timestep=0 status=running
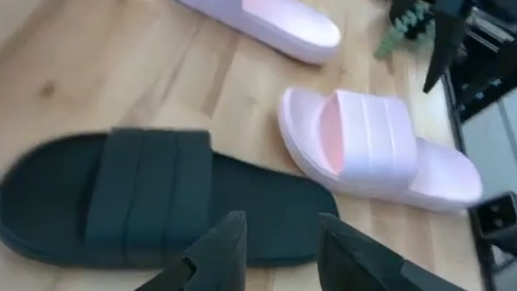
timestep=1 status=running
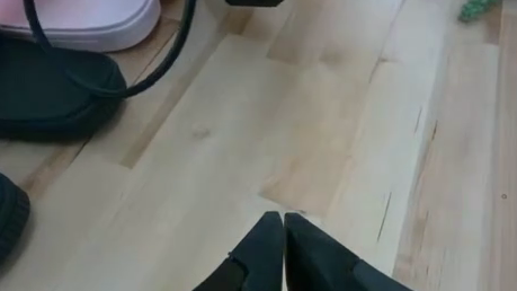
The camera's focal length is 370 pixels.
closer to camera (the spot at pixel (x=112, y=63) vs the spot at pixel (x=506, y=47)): the spot at pixel (x=112, y=63)
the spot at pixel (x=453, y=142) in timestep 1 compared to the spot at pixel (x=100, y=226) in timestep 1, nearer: the spot at pixel (x=100, y=226) in timestep 1
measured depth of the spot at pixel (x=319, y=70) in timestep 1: 30.3 cm
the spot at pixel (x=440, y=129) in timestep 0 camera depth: 50.7 cm
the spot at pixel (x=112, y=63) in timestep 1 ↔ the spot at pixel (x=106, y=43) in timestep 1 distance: 4.2 cm
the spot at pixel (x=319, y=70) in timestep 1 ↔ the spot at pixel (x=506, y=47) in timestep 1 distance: 16.5 cm
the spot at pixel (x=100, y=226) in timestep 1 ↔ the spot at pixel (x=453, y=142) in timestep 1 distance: 24.5 cm
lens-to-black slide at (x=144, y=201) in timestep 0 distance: 20.9 cm
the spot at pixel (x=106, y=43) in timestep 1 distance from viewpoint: 30.6 cm
